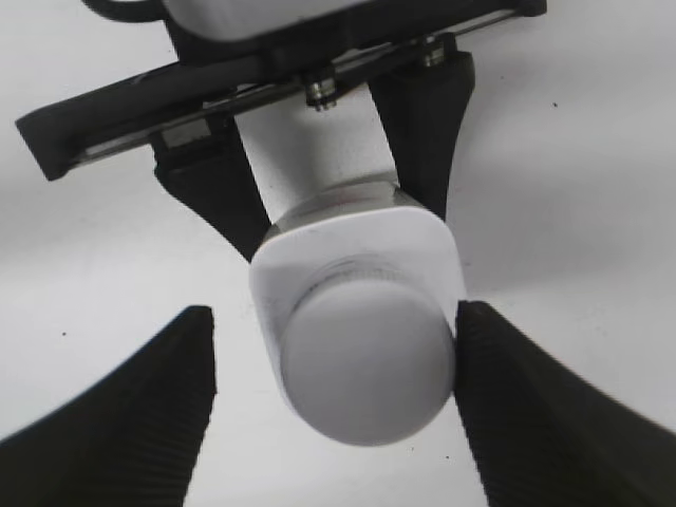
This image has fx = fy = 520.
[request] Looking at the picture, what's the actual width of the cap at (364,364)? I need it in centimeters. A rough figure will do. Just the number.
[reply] 4
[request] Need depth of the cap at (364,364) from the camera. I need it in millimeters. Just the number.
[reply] 109
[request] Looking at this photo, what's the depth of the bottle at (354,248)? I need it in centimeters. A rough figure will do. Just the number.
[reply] 13
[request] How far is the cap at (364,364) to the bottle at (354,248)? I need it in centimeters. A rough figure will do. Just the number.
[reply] 3
